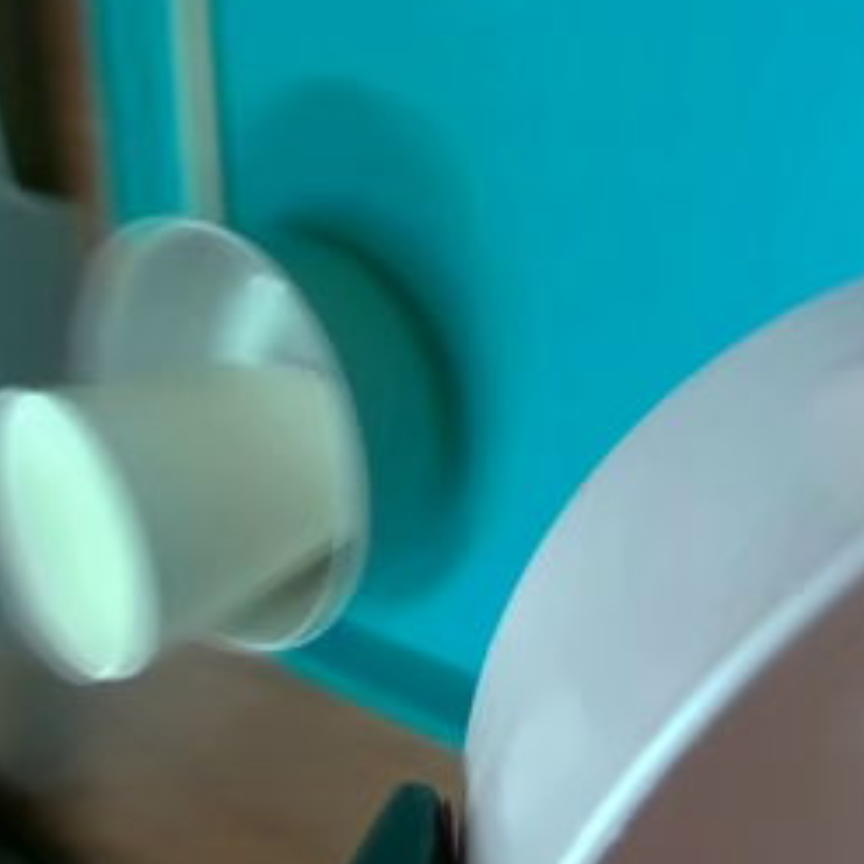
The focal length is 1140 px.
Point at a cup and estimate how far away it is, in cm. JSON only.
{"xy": [162, 487], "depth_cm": 27.0}
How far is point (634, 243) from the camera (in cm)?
25.8
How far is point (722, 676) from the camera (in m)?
0.067
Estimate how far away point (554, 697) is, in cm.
8.6
